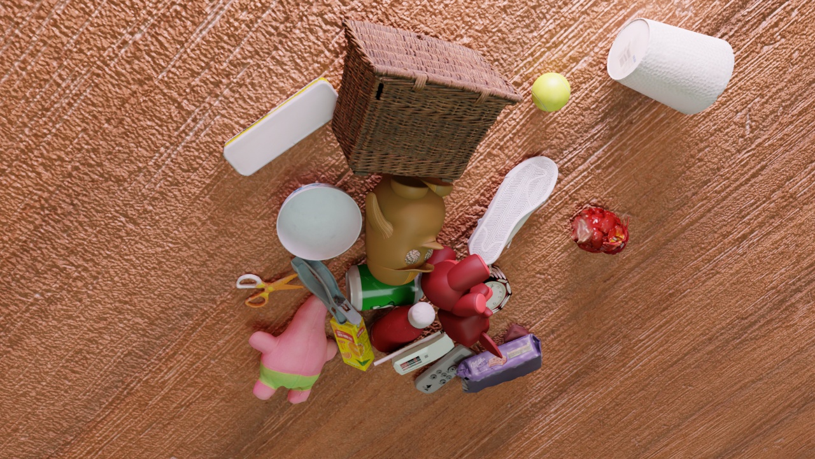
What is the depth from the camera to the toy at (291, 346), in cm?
115.7
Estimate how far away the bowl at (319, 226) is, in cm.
101.5
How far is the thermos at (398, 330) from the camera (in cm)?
111.7
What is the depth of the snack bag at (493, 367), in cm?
132.4
